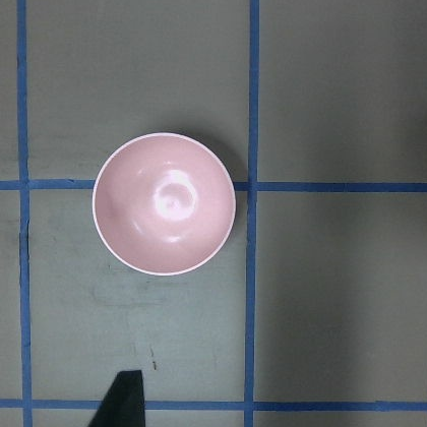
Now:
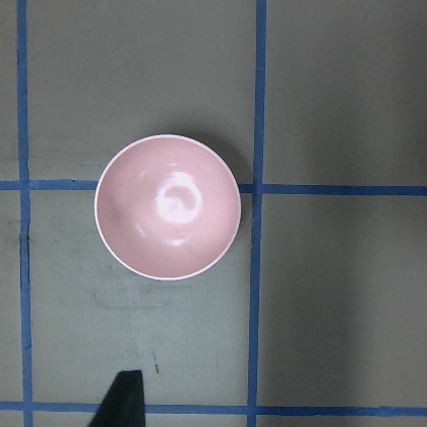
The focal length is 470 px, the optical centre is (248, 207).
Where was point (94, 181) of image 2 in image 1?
[92, 180]
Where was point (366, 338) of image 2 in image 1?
[361, 332]
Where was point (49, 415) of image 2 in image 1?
[48, 412]
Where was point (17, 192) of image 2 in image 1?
[17, 192]
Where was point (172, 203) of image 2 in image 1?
[168, 201]
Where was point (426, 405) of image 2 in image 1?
[422, 400]
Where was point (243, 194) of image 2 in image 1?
[238, 192]
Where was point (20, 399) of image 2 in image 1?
[20, 396]
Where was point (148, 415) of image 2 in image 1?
[147, 412]
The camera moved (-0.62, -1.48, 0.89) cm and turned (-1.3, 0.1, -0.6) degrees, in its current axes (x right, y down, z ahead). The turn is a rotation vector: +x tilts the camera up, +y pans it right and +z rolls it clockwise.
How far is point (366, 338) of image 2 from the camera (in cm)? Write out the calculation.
In image 1: (361, 332)
Lens distortion: small
Corrected for the turn = (361, 332) rotated by (1.3, -0.1, 0.6) degrees = (358, 322)
Parallax in y = 322 - 338 = -16 px
Pixels from centre = 322 - 207 = 115 px
Depth = (focal length × move down - pixels from centre × move ahead) / parallax = (470 × (-1.48) - 115 × 0.89) / (-16) = (-695.6 - 102.35) / (-16) = -797.95 / (-16) = 49.9 cm
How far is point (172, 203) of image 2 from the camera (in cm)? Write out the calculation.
In image 1: (168, 201)
Lens distortion: small
Corrected for the turn = (168, 201) rotated by (1.3, -0.1, 0.6) degrees = (167, 189)
Parallax in y = 189 - 203 = -14 px
Pixels from centre = 189 - 207 = -18 px
Depth = (focal length × move down - pixels from centre × move ahead) / parallax = (470 × (-1.48) - (-18) × 0.89) / (-14) = (-695.6 - (-16.02)) / (-14) = -679.58 / (-14) = 48.5 cm
